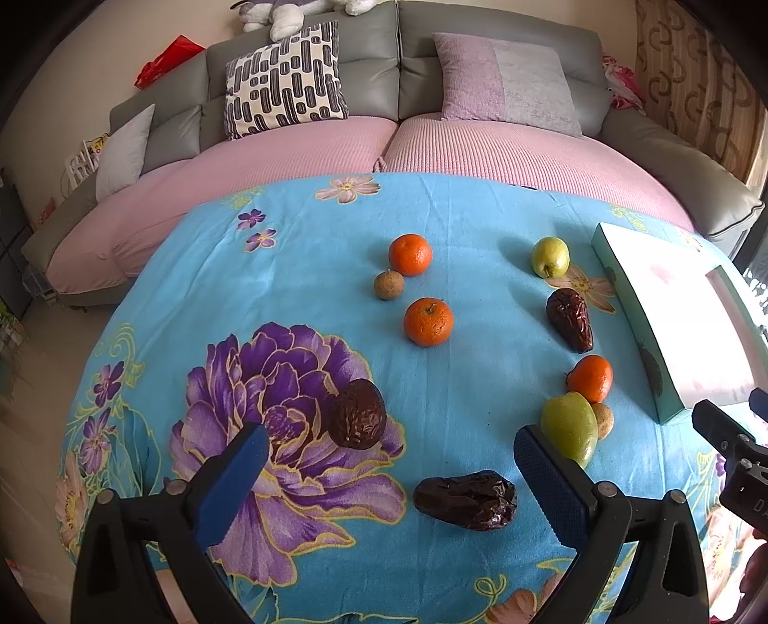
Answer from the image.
- Towing the small brown fruit seen at (388, 284) and the green fruit seen at (569, 423) away from the lens together, is the green fruit seen at (569, 423) the trailing one? Return JSON.
- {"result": "yes"}
- Starting at the camera, which would the arm touch after the shorter straight move, the small brown fruit seen at (388, 284) or the dark wrinkled fruit seen at (478, 501)? Return JSON.
- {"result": "the dark wrinkled fruit"}
- If a gradient fades the image to black at its top edge, which of the small brown fruit seen at (388, 284) or the dark wrinkled fruit seen at (478, 501) would be dimmed more? Return JSON.
- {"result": "the small brown fruit"}
